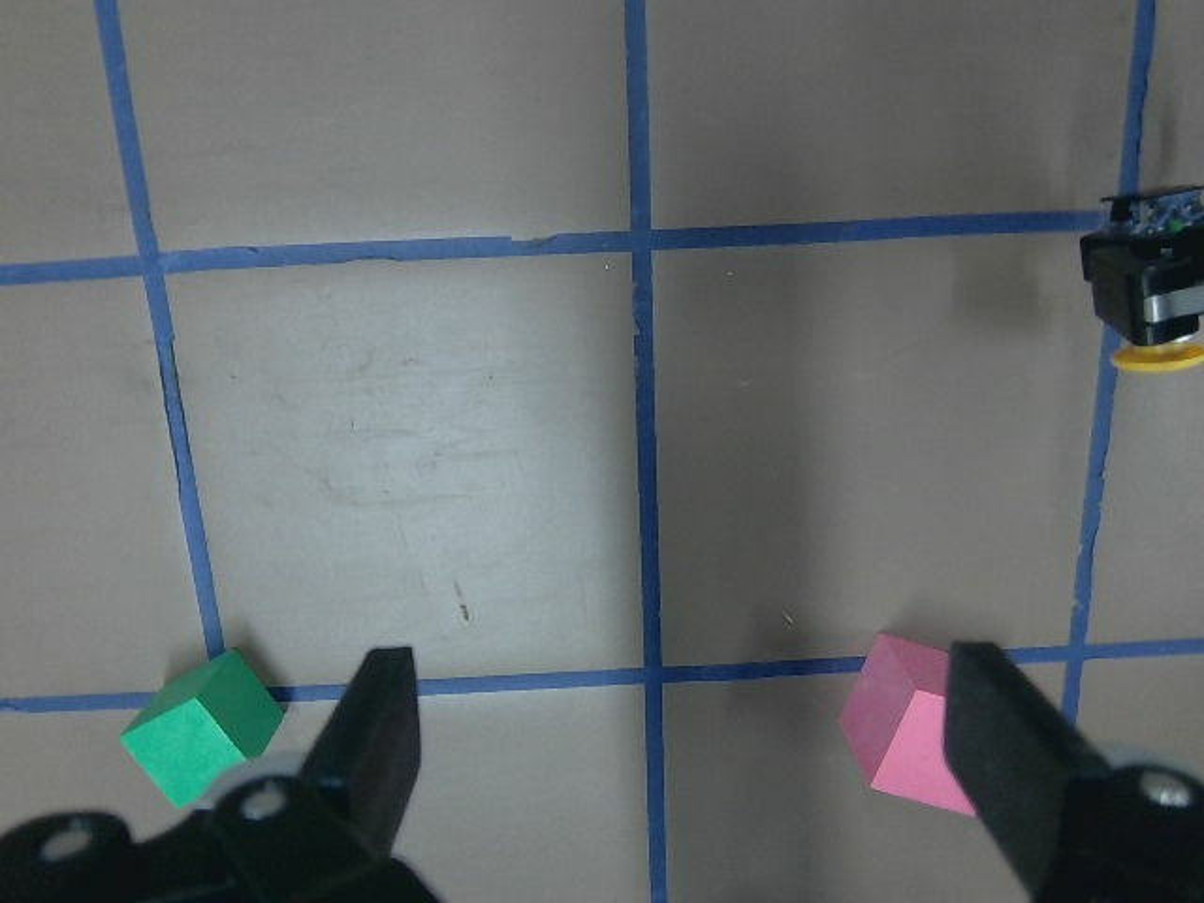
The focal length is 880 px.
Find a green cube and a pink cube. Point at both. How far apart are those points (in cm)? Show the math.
Green cube: pixel (215, 715), depth ≈ 44.5 cm
Pink cube: pixel (892, 719), depth ≈ 44.7 cm
Offset across the image ≈ 34.3 cm
Depth offset = 44.7 - 44.5 = 0.2 cm
Distance = sqrt(offset across the image^2 + depth offset^2) = sqrt(34.3^2 + 0.2^2) = 34.3 cm
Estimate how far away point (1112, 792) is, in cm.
10.0
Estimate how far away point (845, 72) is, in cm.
41.1
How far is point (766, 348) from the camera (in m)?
0.445
